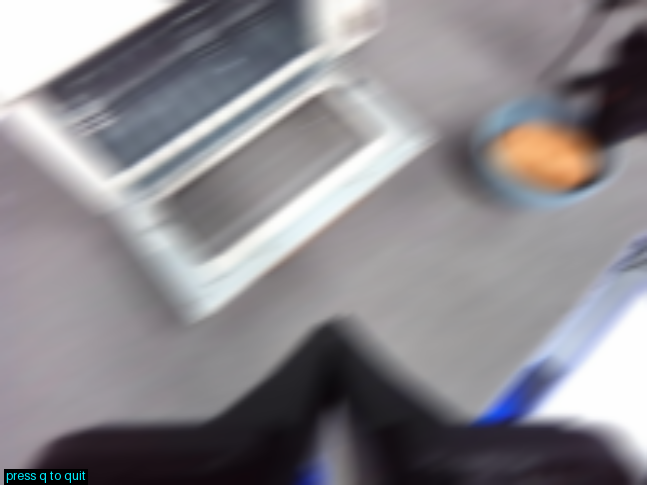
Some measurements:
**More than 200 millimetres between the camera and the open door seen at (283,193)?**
yes

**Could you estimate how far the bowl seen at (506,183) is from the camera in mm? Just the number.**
453

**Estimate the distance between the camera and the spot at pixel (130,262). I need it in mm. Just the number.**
489

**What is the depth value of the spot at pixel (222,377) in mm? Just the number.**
444

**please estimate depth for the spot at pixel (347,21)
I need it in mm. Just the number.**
504

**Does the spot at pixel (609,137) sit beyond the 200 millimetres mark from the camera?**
yes

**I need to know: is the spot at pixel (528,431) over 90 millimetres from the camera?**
no

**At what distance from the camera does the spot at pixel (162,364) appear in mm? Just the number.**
450

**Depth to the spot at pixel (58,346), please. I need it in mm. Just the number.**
457

